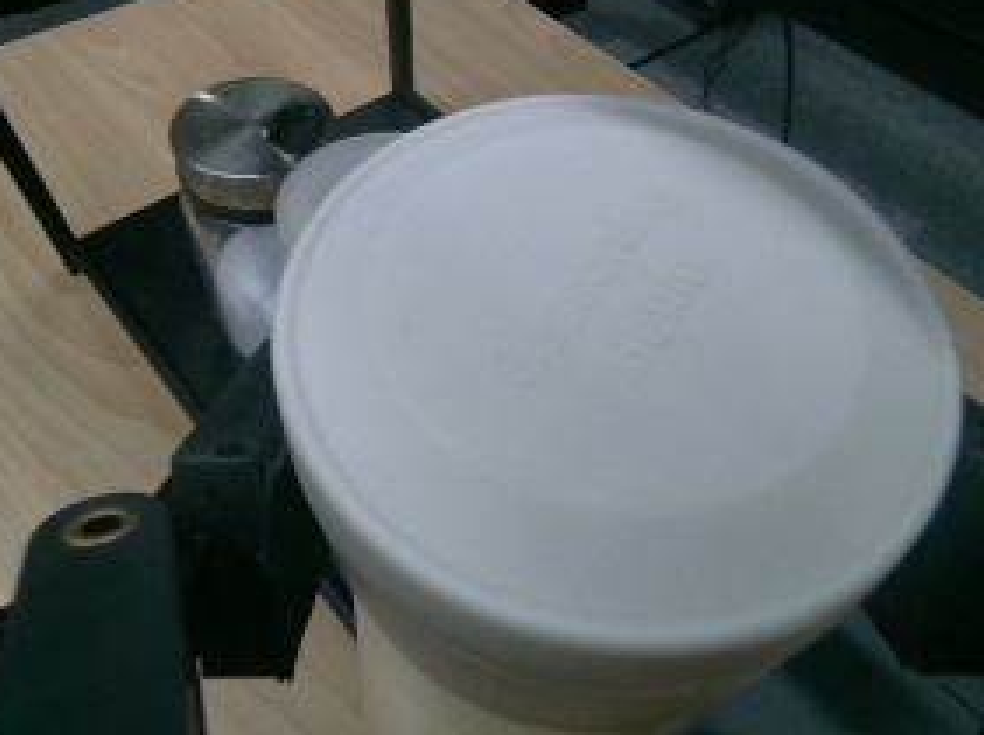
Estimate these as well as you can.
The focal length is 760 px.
| depth to the silver metal lid at (250, 124) | 24 centimeters |
| the white lid at (614, 362) est. width | 6 centimeters |
| the white lid at (614, 362) camera depth | 7 centimeters |
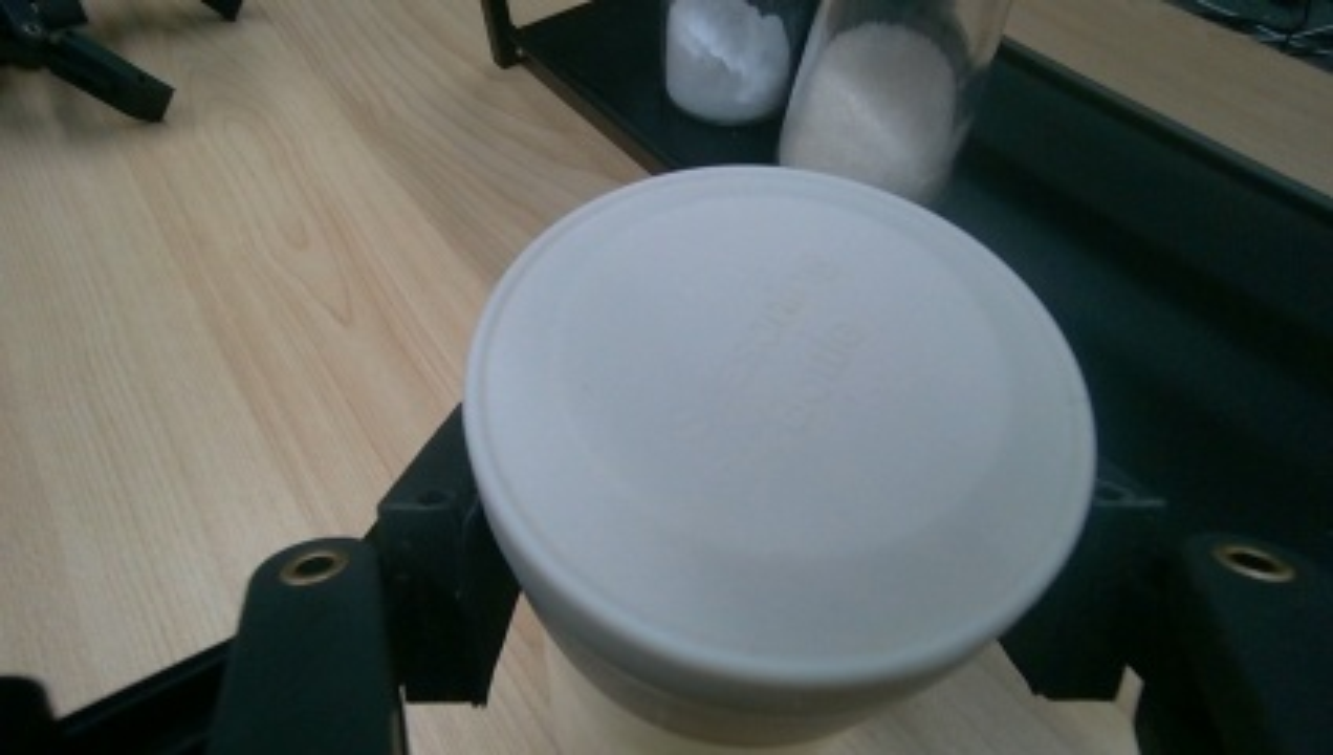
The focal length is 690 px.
| depth to the jar at (894, 61) | 20 centimeters |
| the white lid camera depth | 7 centimeters |
